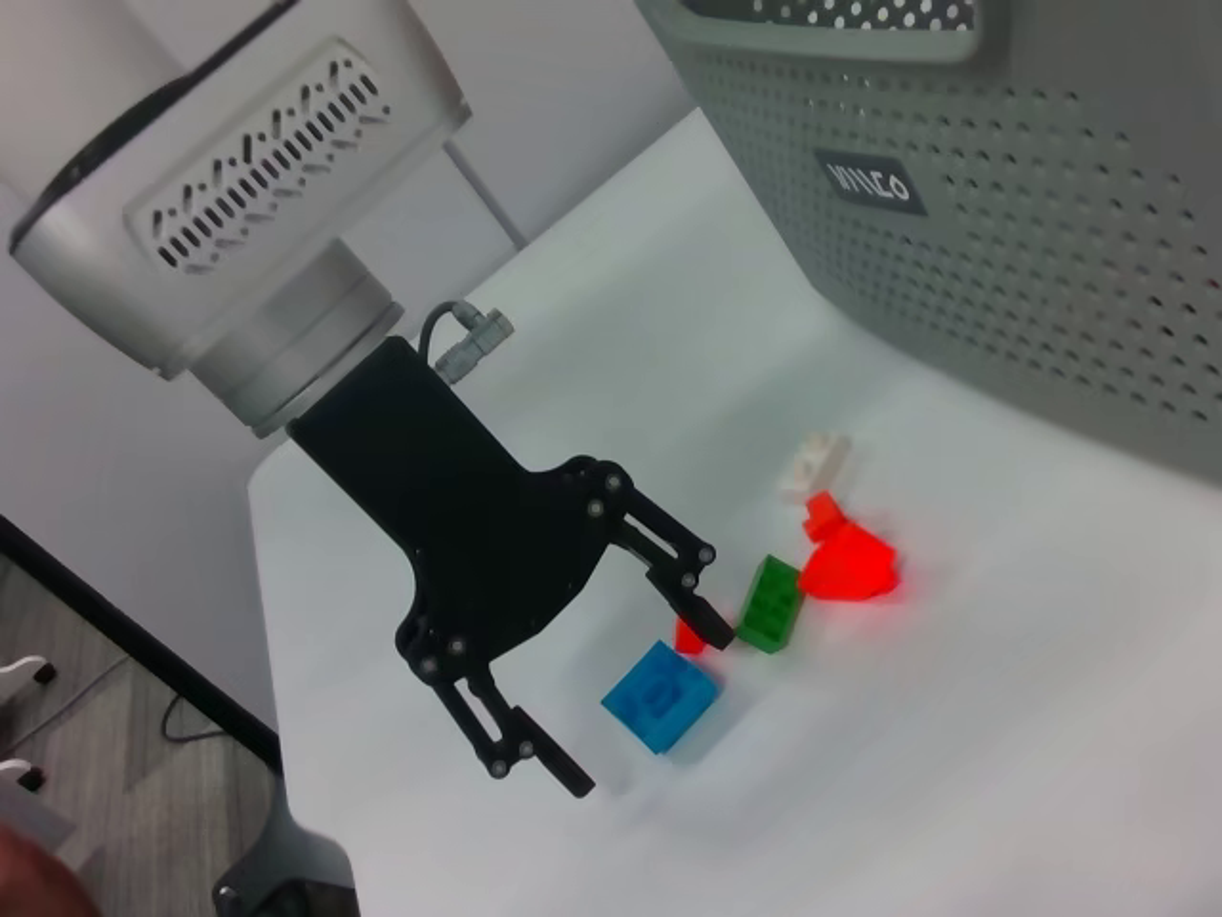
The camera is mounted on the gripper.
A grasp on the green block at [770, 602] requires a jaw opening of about 2 centimetres.
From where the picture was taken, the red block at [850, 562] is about 39 centimetres away.
